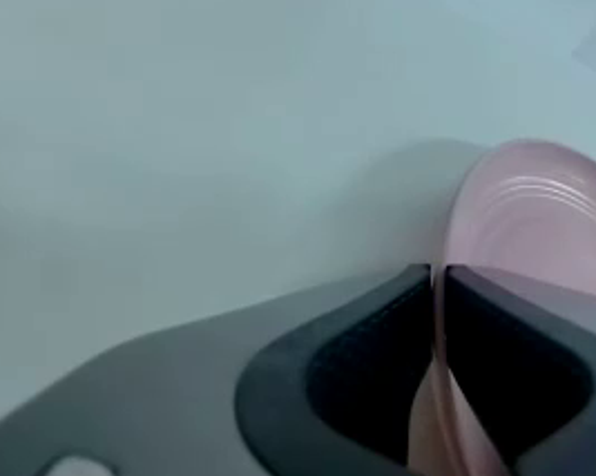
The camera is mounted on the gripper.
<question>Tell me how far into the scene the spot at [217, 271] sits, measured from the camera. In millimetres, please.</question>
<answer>134</answer>
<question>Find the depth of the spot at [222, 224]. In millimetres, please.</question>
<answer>141</answer>
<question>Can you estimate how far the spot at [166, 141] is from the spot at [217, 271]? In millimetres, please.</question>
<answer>58</answer>
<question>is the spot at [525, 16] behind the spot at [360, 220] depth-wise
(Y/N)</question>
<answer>Y.</answer>
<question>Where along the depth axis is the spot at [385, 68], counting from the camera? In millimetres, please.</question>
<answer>211</answer>
